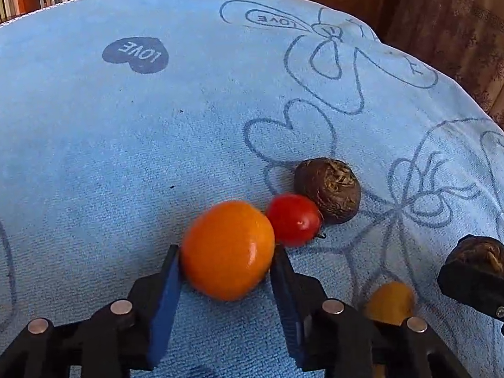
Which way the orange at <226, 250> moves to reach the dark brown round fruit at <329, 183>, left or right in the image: right.
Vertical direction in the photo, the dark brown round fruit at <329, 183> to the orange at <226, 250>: down.
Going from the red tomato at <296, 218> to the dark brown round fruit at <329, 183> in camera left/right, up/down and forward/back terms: 2 centimeters right, 2 centimeters up and 2 centimeters forward.
